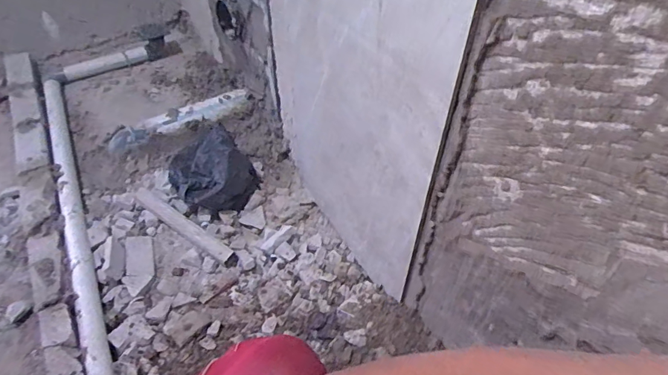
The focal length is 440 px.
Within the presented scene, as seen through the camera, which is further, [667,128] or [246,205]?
[246,205]

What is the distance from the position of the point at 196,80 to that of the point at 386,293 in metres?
1.178

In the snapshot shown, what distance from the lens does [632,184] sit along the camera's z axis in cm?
38.7

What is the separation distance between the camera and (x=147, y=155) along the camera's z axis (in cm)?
138.2

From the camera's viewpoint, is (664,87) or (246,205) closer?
(664,87)

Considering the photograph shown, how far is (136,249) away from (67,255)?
0.157 meters

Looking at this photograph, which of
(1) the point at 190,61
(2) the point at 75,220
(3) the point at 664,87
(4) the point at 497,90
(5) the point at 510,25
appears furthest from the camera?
(1) the point at 190,61

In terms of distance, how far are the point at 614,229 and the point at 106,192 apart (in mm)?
1309

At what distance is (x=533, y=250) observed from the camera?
20.81 inches

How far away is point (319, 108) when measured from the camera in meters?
0.920

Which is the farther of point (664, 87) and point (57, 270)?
point (57, 270)

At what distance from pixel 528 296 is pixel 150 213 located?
1.017 m

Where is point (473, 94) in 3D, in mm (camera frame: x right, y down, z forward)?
(163, -109, 516)

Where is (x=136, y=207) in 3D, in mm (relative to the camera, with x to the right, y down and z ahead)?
(-556, 55, 1249)

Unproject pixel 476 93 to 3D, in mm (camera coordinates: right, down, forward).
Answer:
(165, -109, 512)

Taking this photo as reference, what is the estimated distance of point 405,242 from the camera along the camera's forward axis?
0.786m

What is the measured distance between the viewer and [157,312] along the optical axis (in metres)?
1.020

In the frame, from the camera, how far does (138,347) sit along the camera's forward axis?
3.152 ft

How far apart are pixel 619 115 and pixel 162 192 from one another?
1.172 metres

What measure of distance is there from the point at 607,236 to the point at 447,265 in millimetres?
308

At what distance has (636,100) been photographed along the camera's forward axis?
35.8 cm

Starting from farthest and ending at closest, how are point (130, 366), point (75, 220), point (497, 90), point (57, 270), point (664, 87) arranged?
point (75, 220) > point (57, 270) > point (130, 366) > point (497, 90) > point (664, 87)

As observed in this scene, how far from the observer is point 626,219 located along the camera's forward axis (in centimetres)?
40.6
